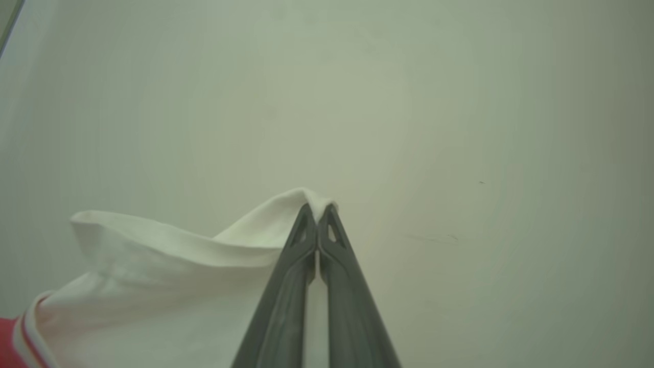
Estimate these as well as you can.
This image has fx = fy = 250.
| depth reading for the spot at 164,179 (cm) | 47.8 |
| straight-line distance the spot at 65,143 to the spot at 164,179 (cm) | 24.1 |
| more remote of the spot at 65,143 and the spot at 547,238 | spot at 65,143 |
| depth of the spot at 111,18 (cm) | 48.0 |
